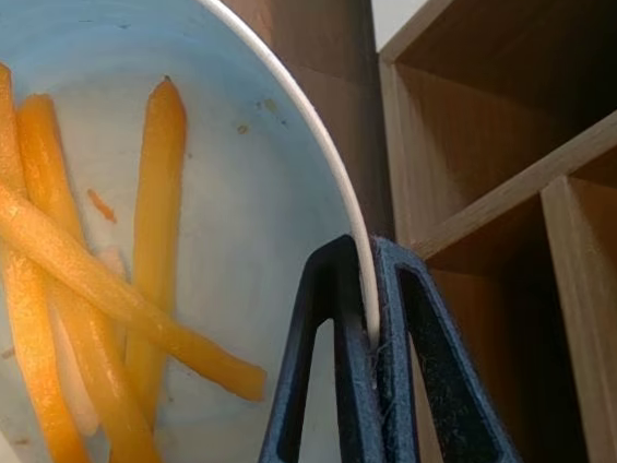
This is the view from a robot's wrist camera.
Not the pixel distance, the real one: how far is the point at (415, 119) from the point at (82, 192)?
Somewhere around 0.475m.
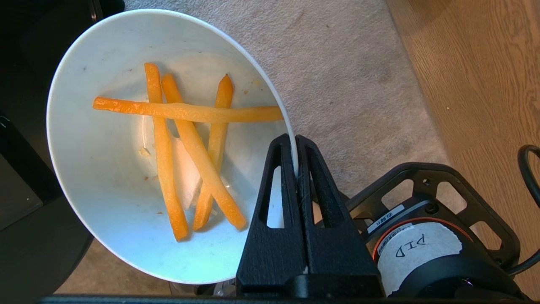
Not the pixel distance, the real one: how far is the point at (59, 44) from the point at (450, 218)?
Somewhere around 0.446m.
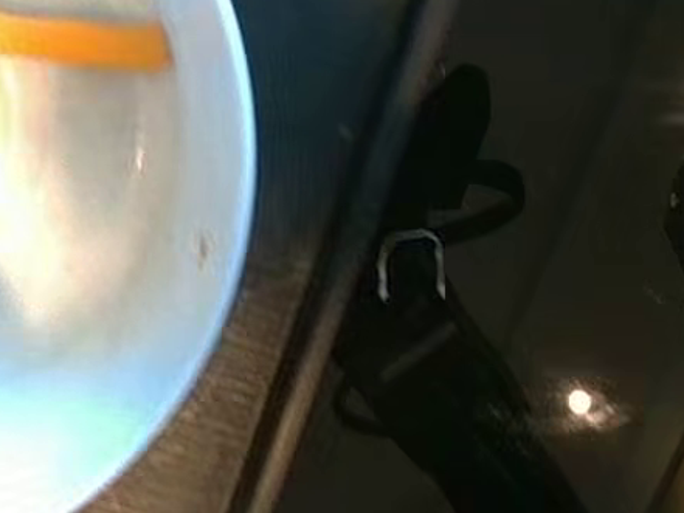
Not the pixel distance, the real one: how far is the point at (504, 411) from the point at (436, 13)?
Somewhere around 0.075m.
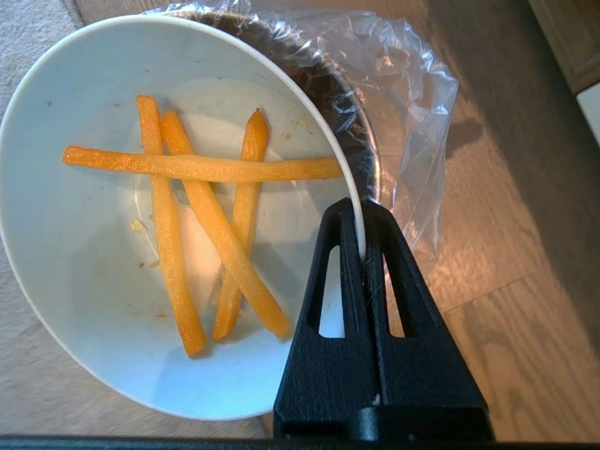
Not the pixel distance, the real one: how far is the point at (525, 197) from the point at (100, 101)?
Somewhere around 0.515m.
